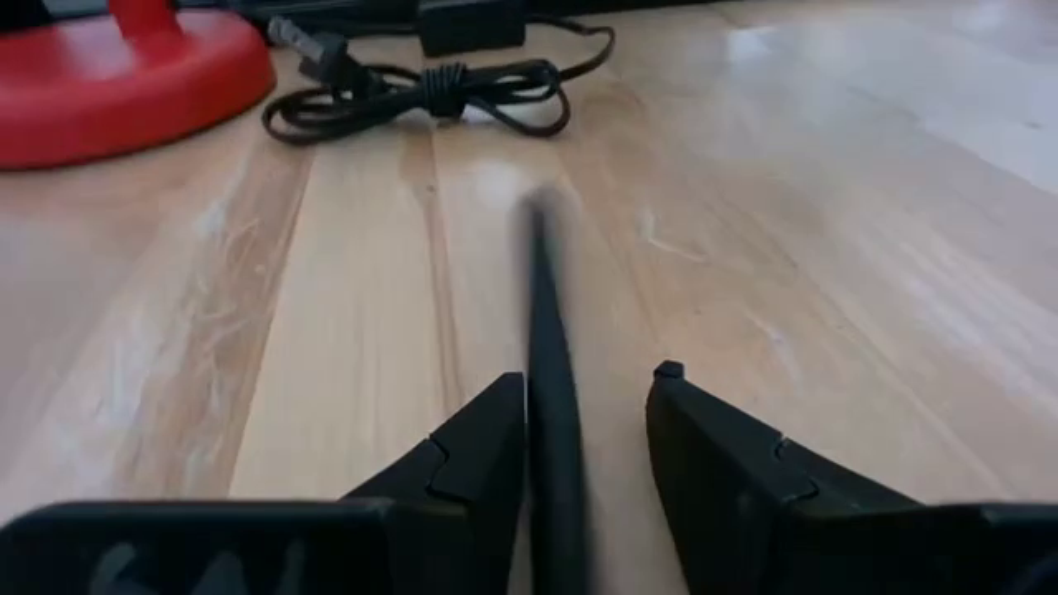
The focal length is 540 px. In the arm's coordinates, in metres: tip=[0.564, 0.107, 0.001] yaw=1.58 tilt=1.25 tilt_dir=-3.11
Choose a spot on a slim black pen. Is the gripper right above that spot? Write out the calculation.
Slim black pen: pixel (543, 346)
Spot straight below the gripper: (583, 402)
Offset right in the picture: about -0.008 m
Offset up in the picture: about 0.016 m
Picture right, in the arm's axes = (cos(yaw), sin(yaw)) = (cos(1.58), sin(1.58)) = (-0.009, 1.000)
Picture up, in the arm's axes = (-sin(yaw), cos(yaw)) = (-1.000, -0.009)
Move = offset right * picture right + offset up * picture up = -0.008 * (-0.009, 1.000) + 0.016 * (-1.000, -0.009) = (-0.016, -0.008) m
New position = tip + move = (0.564, 0.107) + (-0.016, -0.008) = (0.548, 0.099) m
Length of the move = sqrt((-0.016)^2 + (-0.008)^2) = 0.018 m
Lined up (within 0.02 m)? 0.018 < 0.02, so yes
